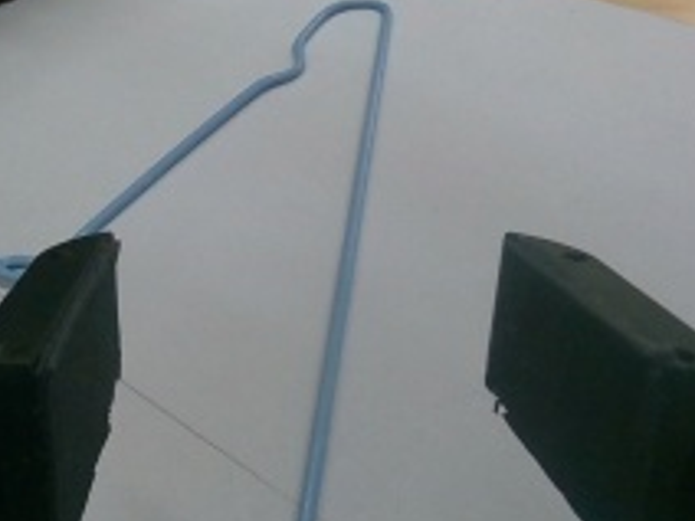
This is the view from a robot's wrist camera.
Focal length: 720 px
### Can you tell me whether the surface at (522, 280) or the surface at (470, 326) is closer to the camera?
The closer one is the surface at (522, 280).

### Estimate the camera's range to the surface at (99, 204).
Close to 0.257 m.

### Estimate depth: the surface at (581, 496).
Its depth is about 0.087 m.

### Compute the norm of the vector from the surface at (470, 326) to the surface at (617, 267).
I'd say 0.058 m.

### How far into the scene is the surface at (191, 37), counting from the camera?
About 0.335 m.

